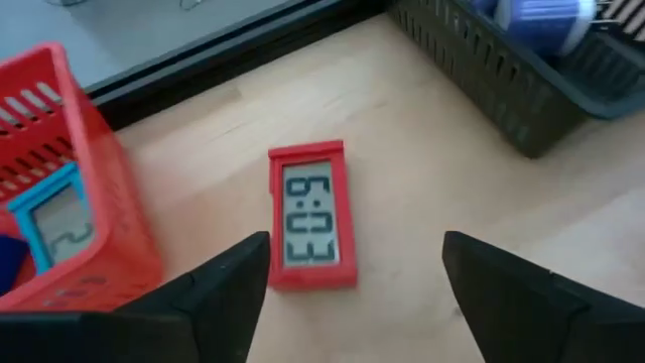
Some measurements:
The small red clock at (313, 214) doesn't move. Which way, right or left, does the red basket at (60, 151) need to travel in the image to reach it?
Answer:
Right.
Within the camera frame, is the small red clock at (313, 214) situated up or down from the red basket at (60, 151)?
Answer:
Down.
